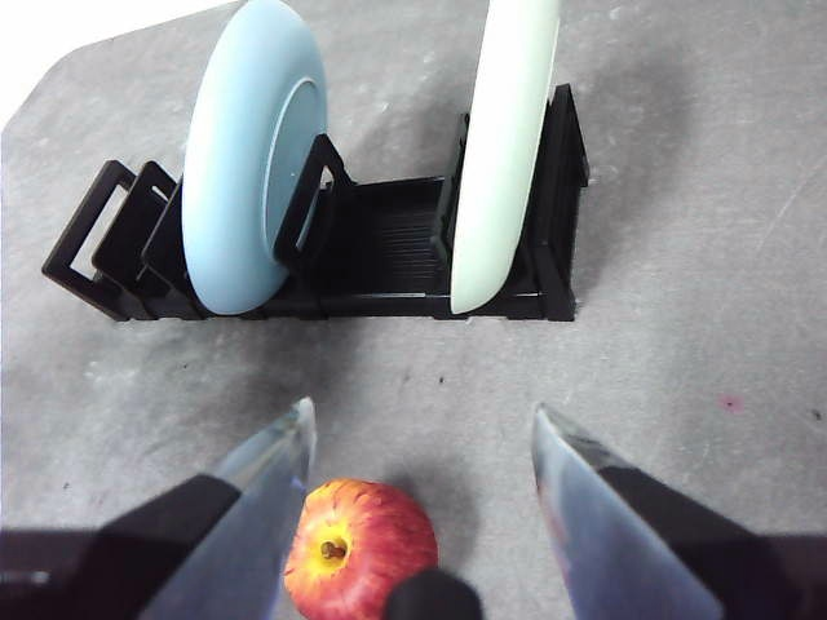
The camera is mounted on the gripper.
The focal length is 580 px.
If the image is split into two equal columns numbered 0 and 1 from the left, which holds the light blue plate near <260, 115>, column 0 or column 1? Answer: column 0
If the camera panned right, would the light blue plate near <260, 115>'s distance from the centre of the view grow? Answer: yes
